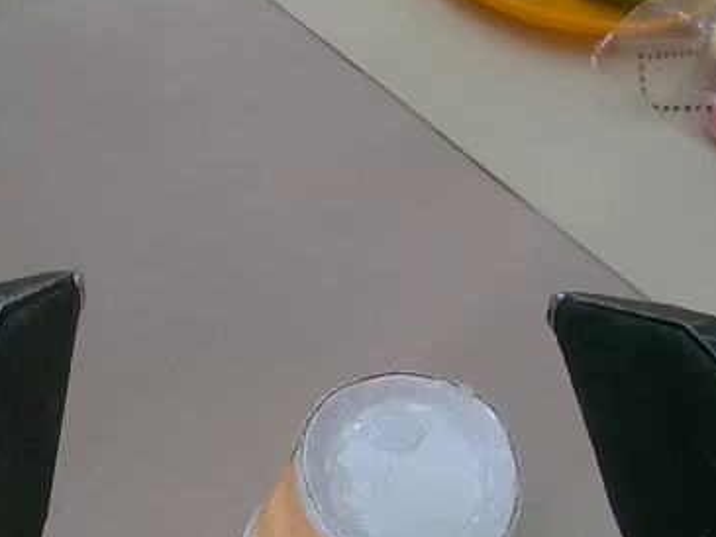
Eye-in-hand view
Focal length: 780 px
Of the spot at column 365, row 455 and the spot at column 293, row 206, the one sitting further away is the spot at column 293, row 206.
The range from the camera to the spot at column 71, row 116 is 35 cm.
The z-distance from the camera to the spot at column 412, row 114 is 39 cm.
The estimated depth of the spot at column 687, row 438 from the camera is 8 cm.
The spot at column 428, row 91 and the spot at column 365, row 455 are 26 cm apart.
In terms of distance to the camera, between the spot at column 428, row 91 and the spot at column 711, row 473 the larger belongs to the spot at column 428, row 91.
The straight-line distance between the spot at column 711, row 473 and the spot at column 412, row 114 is 33 cm.
